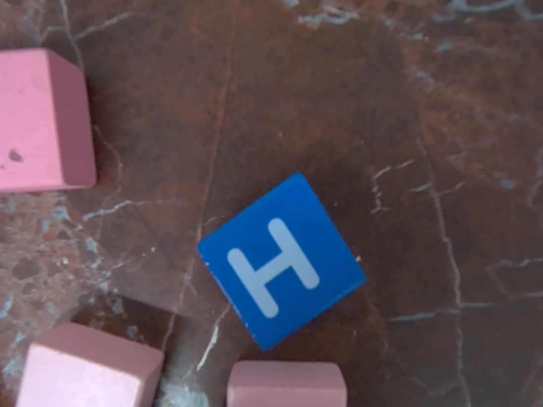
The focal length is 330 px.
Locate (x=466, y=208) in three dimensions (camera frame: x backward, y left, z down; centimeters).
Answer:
(-9.2, -5.4, 0.2)

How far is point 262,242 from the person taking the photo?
0.08m

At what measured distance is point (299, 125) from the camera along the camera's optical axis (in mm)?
93

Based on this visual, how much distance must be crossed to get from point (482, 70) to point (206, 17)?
0.07 metres

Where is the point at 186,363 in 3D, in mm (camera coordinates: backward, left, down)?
(-93, 24, 43)

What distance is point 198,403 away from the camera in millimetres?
92

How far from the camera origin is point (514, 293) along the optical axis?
0.298 ft

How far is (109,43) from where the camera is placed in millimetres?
95

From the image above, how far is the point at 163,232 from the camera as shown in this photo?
0.308 feet

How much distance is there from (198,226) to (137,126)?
3.0 centimetres

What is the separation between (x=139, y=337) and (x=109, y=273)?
0.062 feet

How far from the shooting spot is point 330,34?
0.09m

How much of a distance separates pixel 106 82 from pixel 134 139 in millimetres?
16

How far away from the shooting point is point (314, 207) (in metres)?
0.08

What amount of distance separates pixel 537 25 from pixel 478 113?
0.085ft

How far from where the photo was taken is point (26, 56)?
3.12 inches

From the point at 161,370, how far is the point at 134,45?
82 mm

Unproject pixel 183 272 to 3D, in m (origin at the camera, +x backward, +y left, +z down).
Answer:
(-0.094, 0.025, 0.019)
